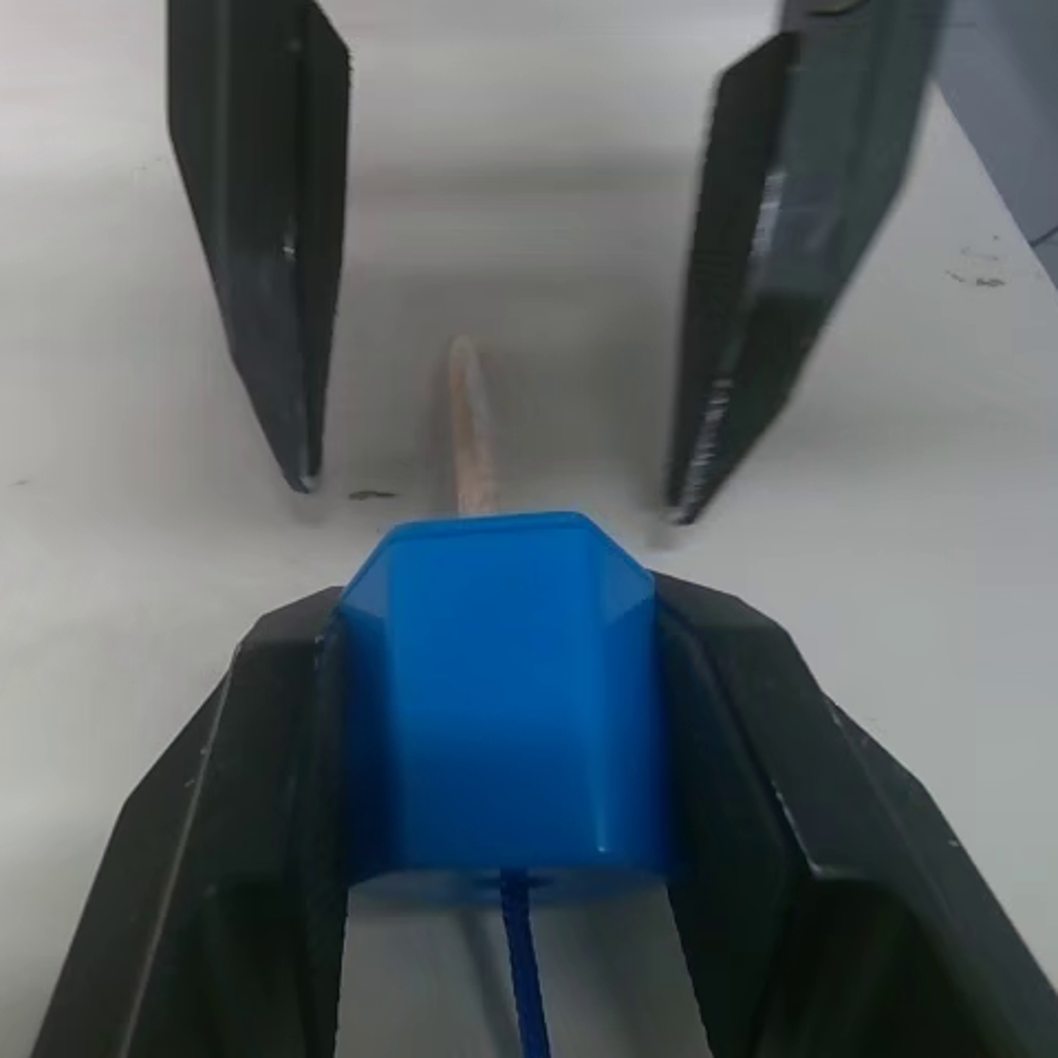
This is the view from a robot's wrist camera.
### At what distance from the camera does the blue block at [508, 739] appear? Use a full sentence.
From the viewpoint of this photo, the blue block at [508, 739] is 7.1 centimeters away.

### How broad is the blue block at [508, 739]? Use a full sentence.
Side to side, the width of the blue block at [508, 739] is about 2.7 centimeters.

